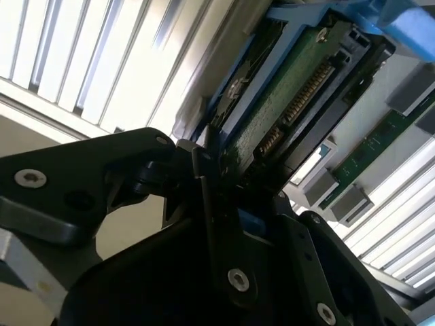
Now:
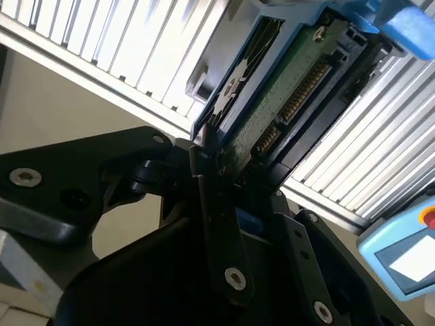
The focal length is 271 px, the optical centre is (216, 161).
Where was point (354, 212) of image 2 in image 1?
[401, 282]
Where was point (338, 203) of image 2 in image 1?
[380, 271]
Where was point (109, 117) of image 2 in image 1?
hidden
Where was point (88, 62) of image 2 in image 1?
[23, 89]
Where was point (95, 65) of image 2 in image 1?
[34, 93]
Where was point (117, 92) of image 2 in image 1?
[71, 130]
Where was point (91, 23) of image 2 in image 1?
[19, 30]
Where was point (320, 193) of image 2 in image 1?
hidden
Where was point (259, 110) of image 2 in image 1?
moved
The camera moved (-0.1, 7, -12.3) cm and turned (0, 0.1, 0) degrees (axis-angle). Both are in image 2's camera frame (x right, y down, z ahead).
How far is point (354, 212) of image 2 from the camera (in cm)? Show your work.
In image 1: (401, 282)
Lens distortion: small
Corrected for the turn = (401, 282) rotated by (0, -0.1, 0) degrees = (400, 282)
Shift in y = 282 - 212 = 70 px
Pixels from centre = 282 - 161 = 121 px
Depth = (focal length * move down - pixels from centre * move ahead) / shift = (271 * 7 - 121 * (-12.3)) / 70 = (1897 - (-1488.3)) / 70 = 3385.3 / 70 = 48.4 cm
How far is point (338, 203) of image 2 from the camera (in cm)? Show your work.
In image 1: (380, 271)
Lens distortion: small
Corrected for the turn = (380, 271) rotated by (0, -0.1, 0) degrees = (379, 271)
Shift in y = 271 - 203 = 68 px
Pixels from centre = 271 - 161 = 110 px
Depth = (focal length * move down - pixels from centre * move ahead) / shift = (271 * 7 - 110 * (-12.3)) / 68 = (1897 - (-1353)) / 68 = 3250 / 68 = 47.8 cm
